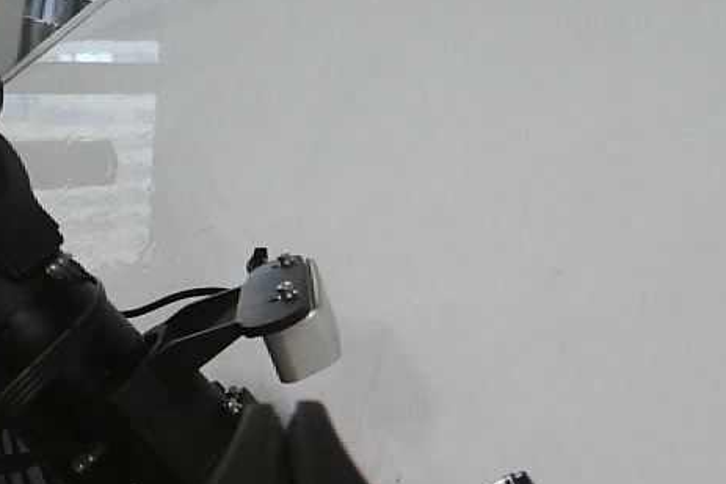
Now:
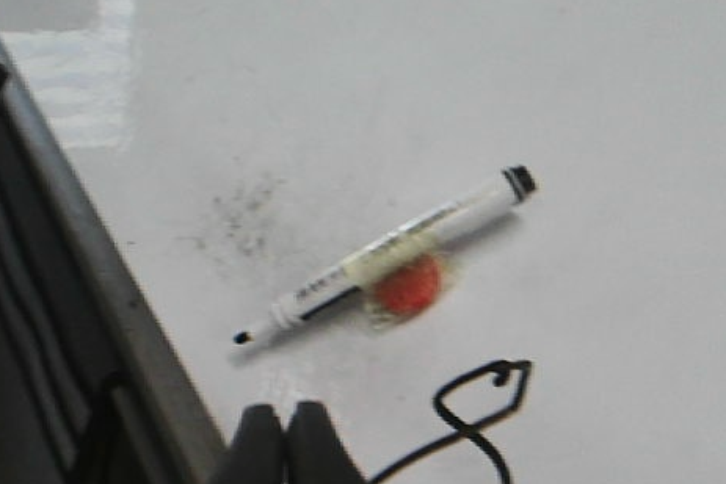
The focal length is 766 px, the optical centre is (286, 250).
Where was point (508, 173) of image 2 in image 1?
[510, 482]
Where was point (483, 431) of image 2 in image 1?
out of view
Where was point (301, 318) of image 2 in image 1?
out of view
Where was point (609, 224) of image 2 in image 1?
out of view
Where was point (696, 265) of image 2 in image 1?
out of view
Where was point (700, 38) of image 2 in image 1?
[705, 337]
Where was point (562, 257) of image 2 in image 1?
out of view
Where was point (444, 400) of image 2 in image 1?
out of view
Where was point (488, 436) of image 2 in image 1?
out of view
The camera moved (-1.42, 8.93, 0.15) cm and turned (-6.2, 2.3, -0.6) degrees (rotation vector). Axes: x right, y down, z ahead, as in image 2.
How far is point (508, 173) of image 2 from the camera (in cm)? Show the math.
In image 1: (510, 482)
Lens distortion: small
With the camera's turn undone = (510, 482) rotated by (6.2, -2.3, 0.6) degrees = (470, 394)
Parallax in y = 394 − 173 = 221 px
Pixels from centre = 394 − 250 = 144 px
Depth = (focal length × move down − pixels from centre × move ahead) / parallax = (766 × 8.93 − 144 × 0.15) / 221 = (6840.38 − 21.6) / 221 = 6818.78 / 221 = 30.9 cm
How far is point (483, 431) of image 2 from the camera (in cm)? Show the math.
In image 1: out of view, so can't triangulate
Estimated depth ≈ 27.6 cm
